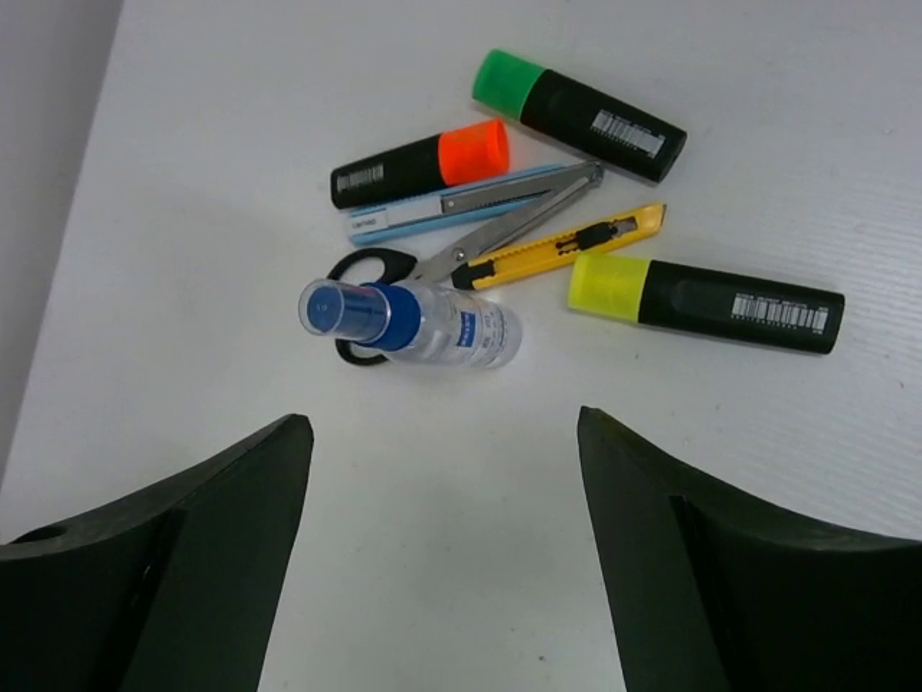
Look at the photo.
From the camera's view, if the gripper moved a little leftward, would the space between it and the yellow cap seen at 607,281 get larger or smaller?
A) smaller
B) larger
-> B) larger
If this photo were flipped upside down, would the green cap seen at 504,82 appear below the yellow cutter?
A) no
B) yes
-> B) yes
